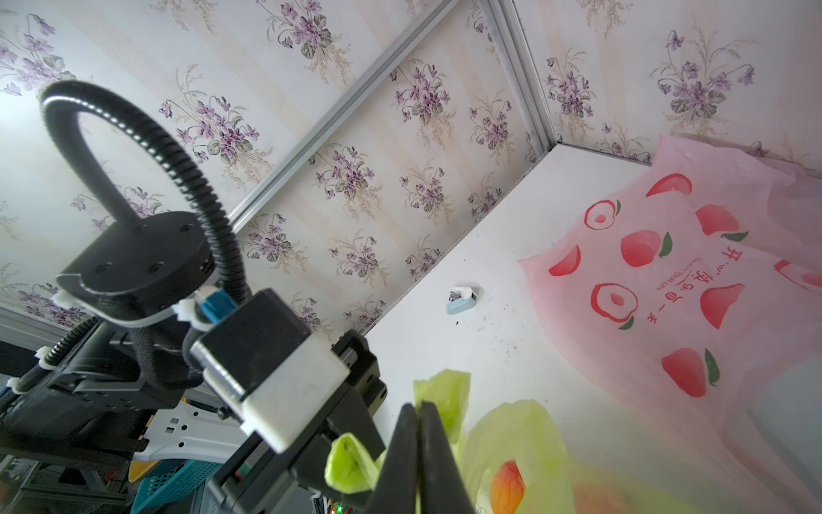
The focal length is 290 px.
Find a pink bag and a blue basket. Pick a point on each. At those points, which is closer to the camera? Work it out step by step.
Pink bag: at (677, 286), depth: about 39.7 cm
Blue basket: at (167, 488), depth: about 70.7 cm
Compare the depths: 39.7 < 70.7
Closer: pink bag
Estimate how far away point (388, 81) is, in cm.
57.4
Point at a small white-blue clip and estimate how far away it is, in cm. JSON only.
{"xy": [460, 295], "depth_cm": 59.9}
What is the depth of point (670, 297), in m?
0.397
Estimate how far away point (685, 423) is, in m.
0.328
